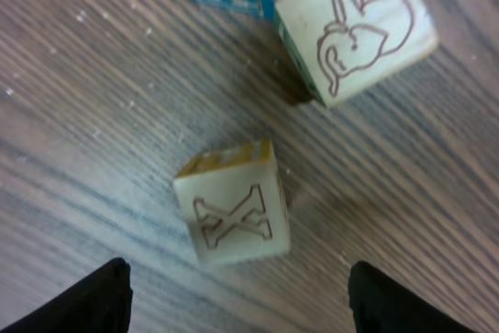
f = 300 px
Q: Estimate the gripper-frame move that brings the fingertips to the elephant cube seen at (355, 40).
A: Right: 27 millimeters, up: 69 millimeters and forward: 7 millimeters
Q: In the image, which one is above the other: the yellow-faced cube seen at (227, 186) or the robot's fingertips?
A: The yellow-faced cube seen at (227, 186)
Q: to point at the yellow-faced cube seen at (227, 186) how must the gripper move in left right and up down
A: Left: 5 millimeters and up: 29 millimeters
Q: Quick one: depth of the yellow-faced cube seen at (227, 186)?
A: 88 millimeters
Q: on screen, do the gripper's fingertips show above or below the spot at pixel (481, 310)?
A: Above
